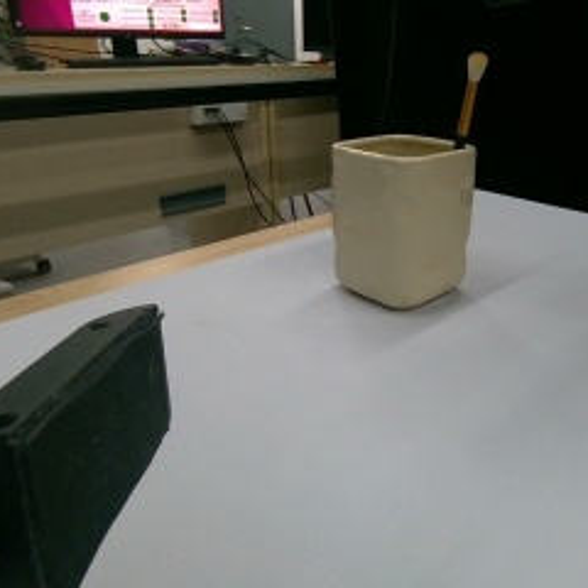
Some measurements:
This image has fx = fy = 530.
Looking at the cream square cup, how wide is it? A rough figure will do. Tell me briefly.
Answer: roughly 0.09m
